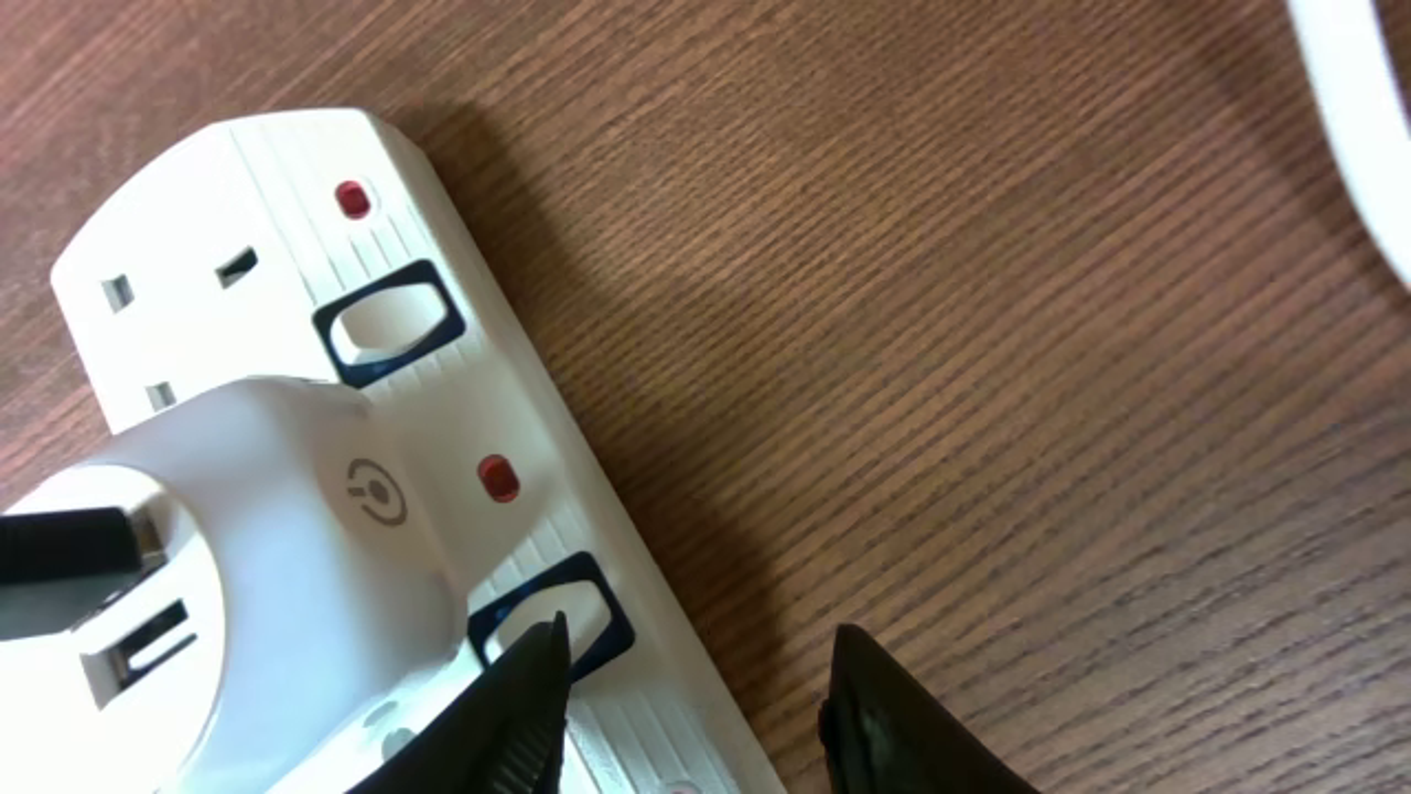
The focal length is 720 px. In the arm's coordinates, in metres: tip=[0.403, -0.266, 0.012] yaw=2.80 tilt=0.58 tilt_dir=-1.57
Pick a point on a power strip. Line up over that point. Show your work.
Power strip: pixel (276, 256)
Where the gripper would land: (719, 633)
Gap right in the picture ≈ -0.070 m
Gap up in the picture ≈ 0.058 m
Picture right, in the arm's axes = (cos(yaw), sin(yaw)) = (cos(2.80), sin(2.80)) = (-0.942, 0.335)
Picture up, in the arm's axes = (-sin(yaw), cos(yaw)) = (-0.335, -0.942)
Move = gap right · picture right + gap up · picture up = -0.070 · (-0.942, 0.335) + 0.058 · (-0.335, -0.942) = (0.047, -0.078) m
Target = tip + move = (0.403, -0.266) + (0.047, -0.078) = (0.450, -0.344) m
Length of the move = √(0.047² + (-0.078)²) = 0.091 m
Lined up before the move (within 0.02 m)? 0.091 ≥ 0.02, so no
